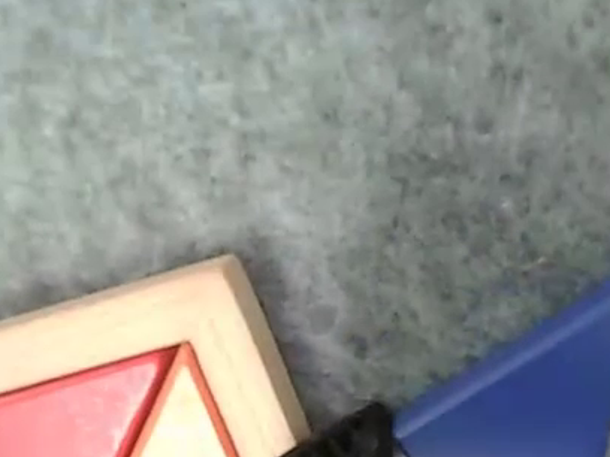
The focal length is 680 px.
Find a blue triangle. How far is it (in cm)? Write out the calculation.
Location: (509, 439)
Opposite edges: (428, 392), (606, 445)
Span in the image = √((606 - 428)² + (445 - 392)²) = 186 px
Actual span ≈ 3.4 cm
Distance from the camera = focal length × actual span / span in the image = 680 × 3.4 / 186 = 12.4 cm
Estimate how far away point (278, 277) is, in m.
0.13
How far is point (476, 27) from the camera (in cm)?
11.0
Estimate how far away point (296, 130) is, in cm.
11.9
